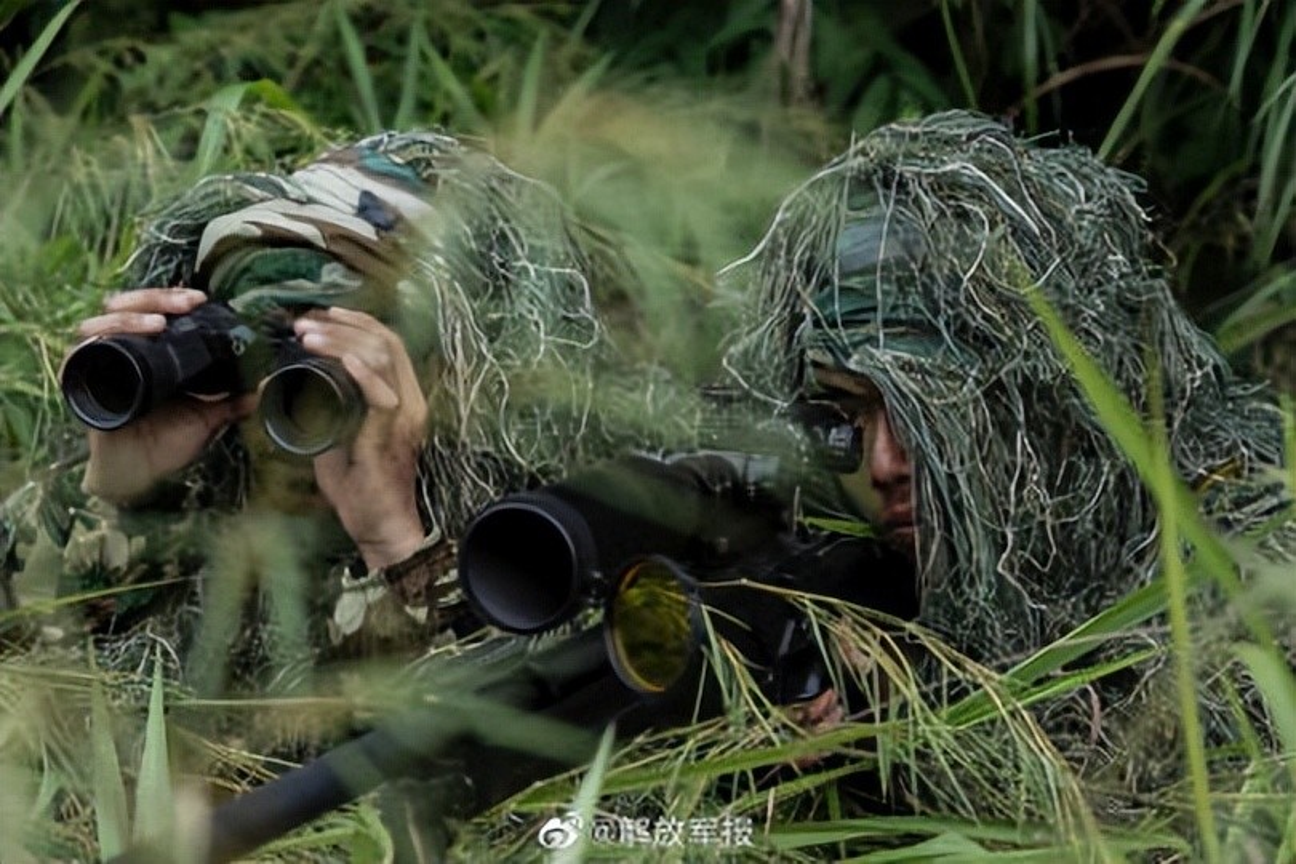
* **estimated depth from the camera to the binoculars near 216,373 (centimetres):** 182
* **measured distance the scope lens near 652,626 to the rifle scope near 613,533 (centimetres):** 8
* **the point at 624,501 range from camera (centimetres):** 163
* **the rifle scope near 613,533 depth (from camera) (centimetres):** 160
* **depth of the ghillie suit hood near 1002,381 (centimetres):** 181
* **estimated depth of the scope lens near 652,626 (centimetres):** 166
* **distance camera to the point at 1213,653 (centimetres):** 165
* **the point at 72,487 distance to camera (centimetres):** 195
